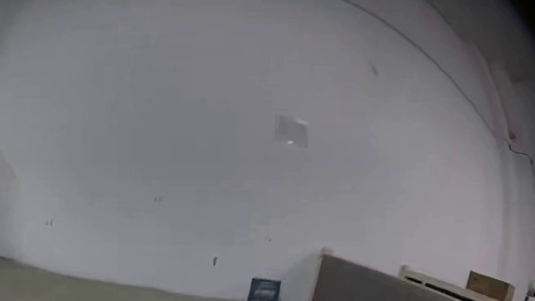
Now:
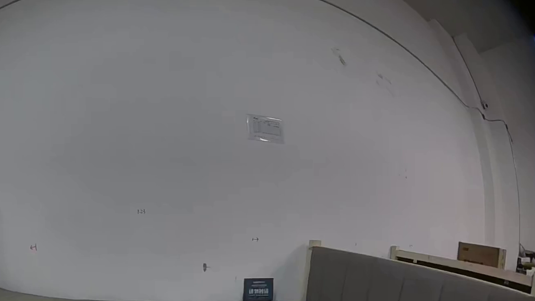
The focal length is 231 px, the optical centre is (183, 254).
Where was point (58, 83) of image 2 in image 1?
[88, 65]
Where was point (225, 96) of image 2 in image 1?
[254, 94]
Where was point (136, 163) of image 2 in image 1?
[158, 152]
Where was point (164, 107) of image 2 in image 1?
[192, 99]
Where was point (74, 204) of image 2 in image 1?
[93, 186]
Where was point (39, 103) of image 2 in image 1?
[68, 83]
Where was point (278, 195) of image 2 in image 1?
[296, 200]
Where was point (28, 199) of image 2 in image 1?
[48, 176]
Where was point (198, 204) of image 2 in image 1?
[215, 199]
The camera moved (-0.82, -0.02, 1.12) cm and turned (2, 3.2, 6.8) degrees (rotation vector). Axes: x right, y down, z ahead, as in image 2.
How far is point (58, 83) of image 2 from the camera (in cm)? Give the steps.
In image 1: (88, 65)
Lens distortion: too large to triangulate
Estimated depth: about 103.3 cm
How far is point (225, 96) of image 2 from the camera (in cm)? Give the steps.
In image 1: (254, 94)
Lens distortion: too large to triangulate
Estimated depth: about 112.0 cm
